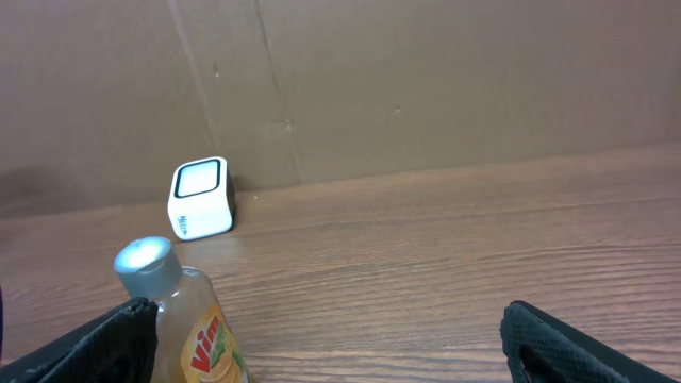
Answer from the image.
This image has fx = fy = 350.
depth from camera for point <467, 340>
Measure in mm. 291 mm
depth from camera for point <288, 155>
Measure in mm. 636 mm
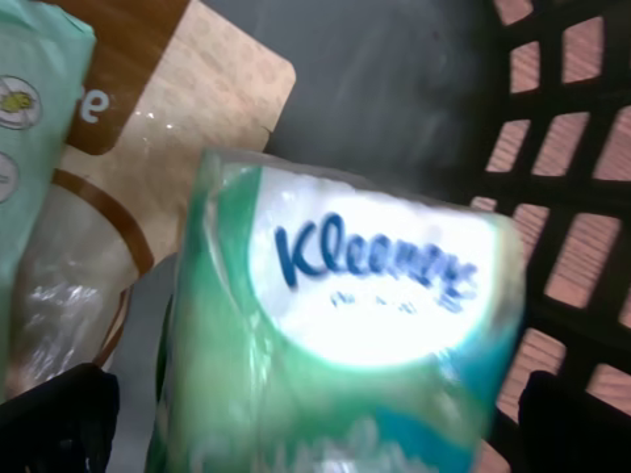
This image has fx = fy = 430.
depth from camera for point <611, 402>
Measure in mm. 98 mm
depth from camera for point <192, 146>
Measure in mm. 138 mm
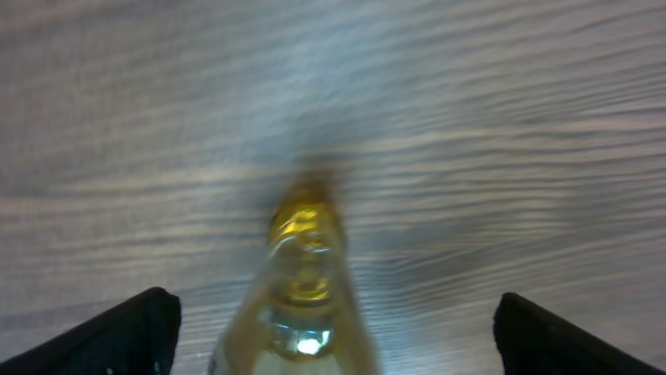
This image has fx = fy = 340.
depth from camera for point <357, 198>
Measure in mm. 199 mm
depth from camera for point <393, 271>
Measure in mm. 207 mm
